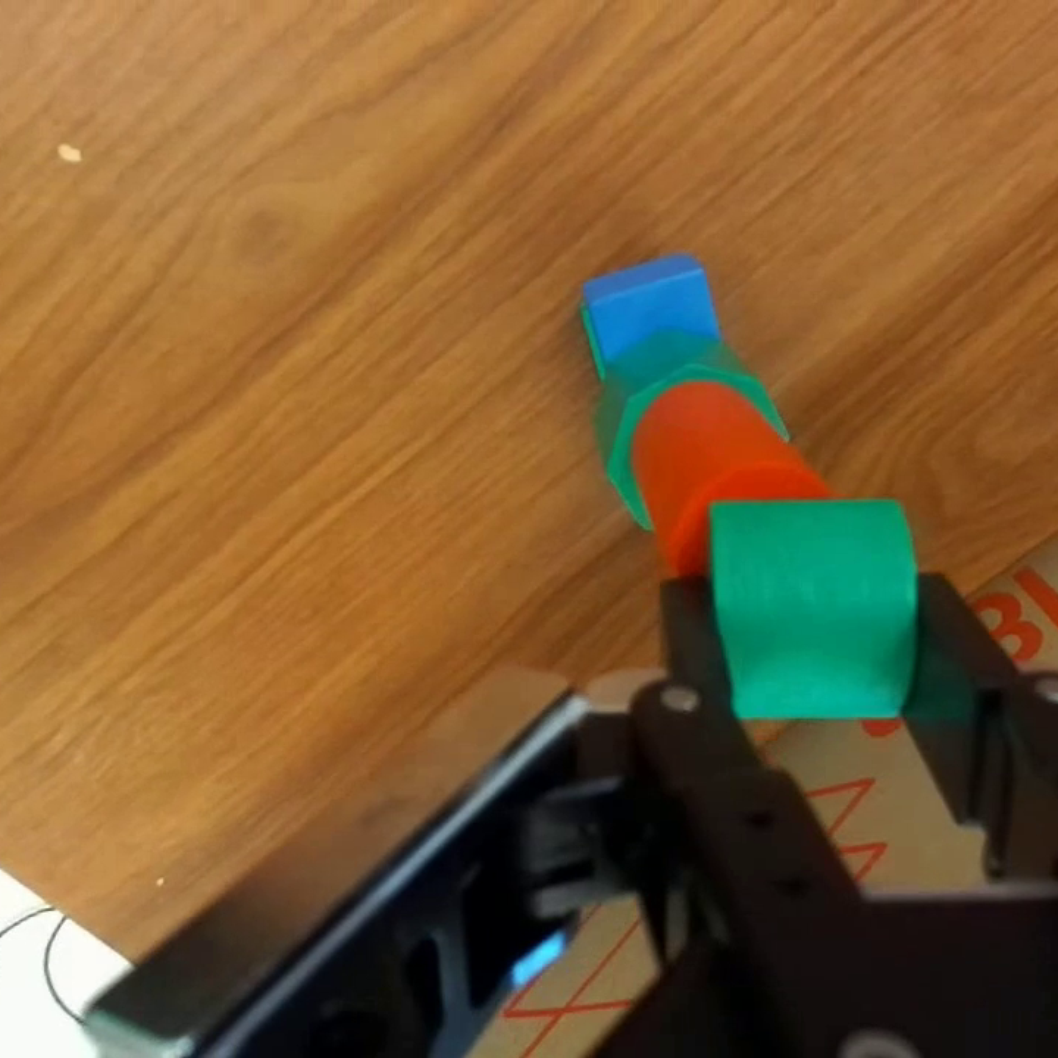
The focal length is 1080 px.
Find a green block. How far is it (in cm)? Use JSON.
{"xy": [808, 560], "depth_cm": 15.8}
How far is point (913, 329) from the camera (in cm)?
31.2
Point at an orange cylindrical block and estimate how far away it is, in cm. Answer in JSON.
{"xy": [711, 457], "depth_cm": 19.3}
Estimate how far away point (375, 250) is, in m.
0.292
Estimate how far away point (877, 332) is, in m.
0.311
